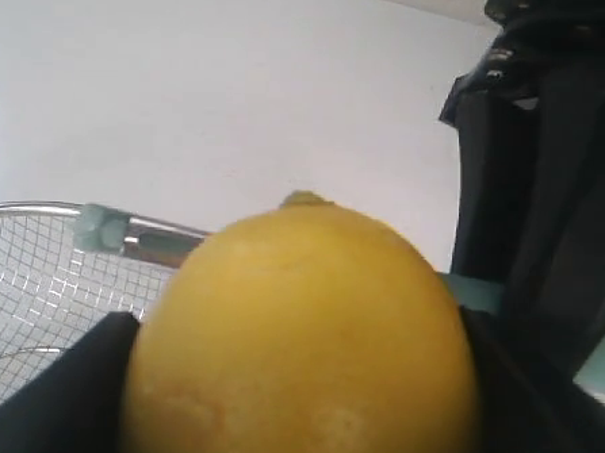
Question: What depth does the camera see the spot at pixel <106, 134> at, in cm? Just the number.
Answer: 47.0

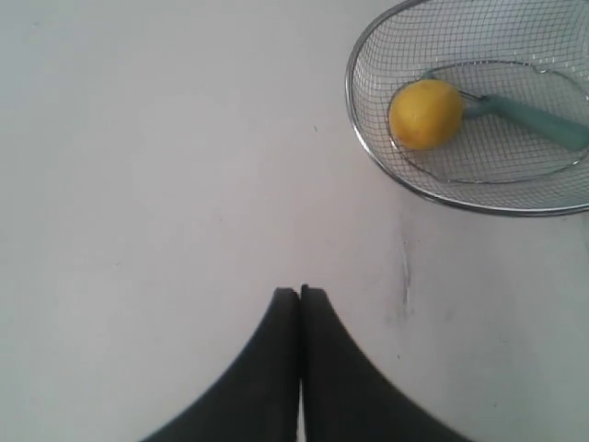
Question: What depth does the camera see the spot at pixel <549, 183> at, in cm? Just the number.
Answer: 41.6

